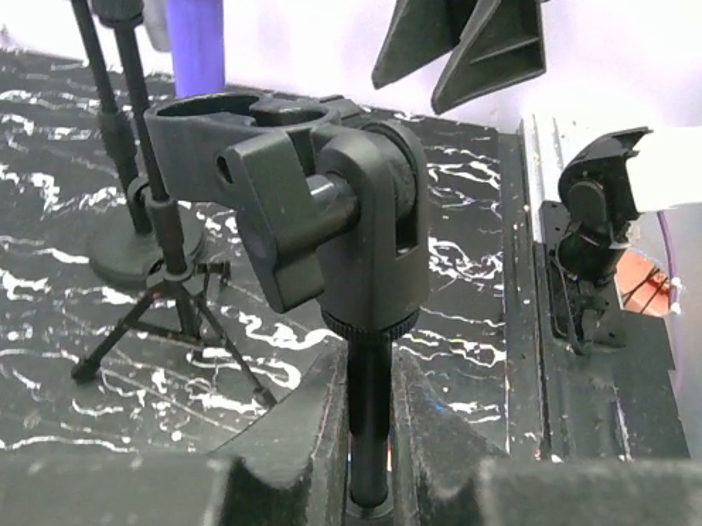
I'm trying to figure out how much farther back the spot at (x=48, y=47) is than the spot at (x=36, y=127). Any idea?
approximately 15.1 cm
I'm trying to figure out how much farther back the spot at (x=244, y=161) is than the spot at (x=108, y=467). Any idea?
approximately 5.7 cm
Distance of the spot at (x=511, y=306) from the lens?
approximately 53.7 cm
